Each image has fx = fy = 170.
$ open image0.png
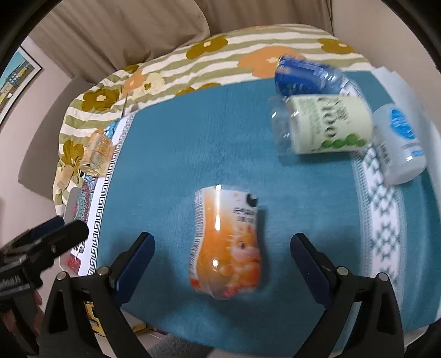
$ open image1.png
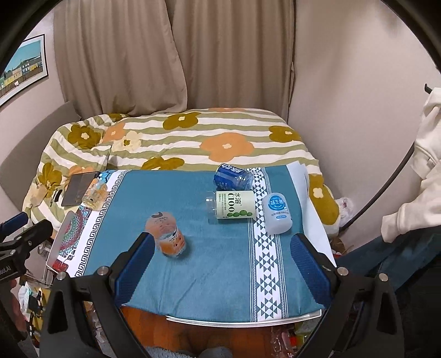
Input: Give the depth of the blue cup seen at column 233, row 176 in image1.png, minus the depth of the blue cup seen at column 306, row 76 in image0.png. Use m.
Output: 0.257
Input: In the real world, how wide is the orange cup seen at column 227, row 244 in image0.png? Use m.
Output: 0.050
